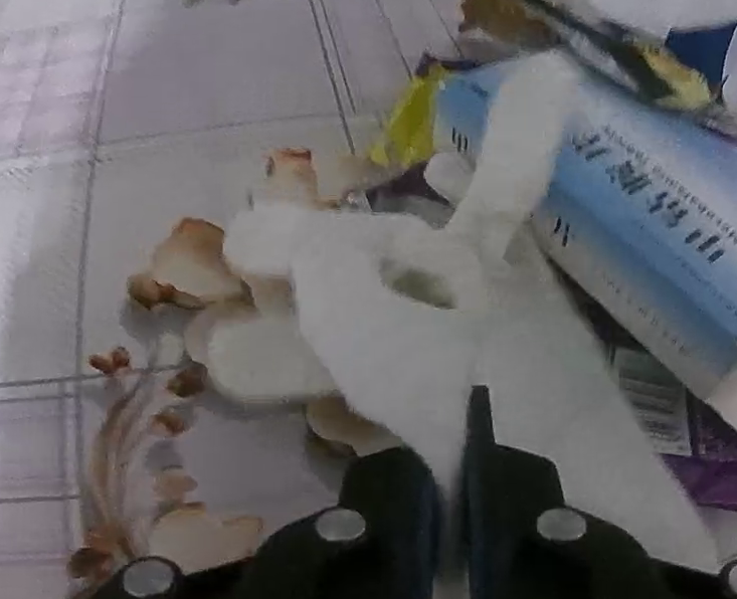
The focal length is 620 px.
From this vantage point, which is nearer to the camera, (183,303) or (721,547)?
(721,547)

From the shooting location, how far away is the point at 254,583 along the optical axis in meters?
0.07

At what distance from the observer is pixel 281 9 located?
0.28 meters

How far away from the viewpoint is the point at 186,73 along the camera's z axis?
0.795ft

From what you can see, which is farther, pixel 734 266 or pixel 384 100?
pixel 384 100

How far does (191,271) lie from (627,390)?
0.13 metres

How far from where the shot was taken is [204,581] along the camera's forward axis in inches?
3.03

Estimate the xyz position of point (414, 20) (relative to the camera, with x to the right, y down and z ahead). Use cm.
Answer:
(2.0, -13.6, 28.1)

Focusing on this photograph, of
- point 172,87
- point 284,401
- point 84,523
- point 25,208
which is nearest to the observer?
point 84,523

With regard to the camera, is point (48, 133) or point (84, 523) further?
point (48, 133)

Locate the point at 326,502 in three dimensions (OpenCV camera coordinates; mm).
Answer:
(-11, 51, 150)

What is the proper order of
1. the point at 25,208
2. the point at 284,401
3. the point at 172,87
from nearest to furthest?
the point at 284,401
the point at 25,208
the point at 172,87

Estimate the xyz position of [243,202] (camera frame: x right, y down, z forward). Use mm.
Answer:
(-43, -32, 205)

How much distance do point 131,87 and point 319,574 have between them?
22.4 centimetres

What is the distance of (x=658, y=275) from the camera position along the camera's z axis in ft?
0.49

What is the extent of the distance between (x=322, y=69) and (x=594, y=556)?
228mm

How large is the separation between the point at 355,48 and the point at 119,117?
0.11 m

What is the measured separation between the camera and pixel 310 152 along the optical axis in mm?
221

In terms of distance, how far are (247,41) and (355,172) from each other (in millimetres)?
96

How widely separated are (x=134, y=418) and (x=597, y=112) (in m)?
0.17

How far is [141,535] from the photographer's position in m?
0.14

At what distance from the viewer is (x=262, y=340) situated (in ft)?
0.57

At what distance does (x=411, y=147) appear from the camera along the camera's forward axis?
21.3 centimetres
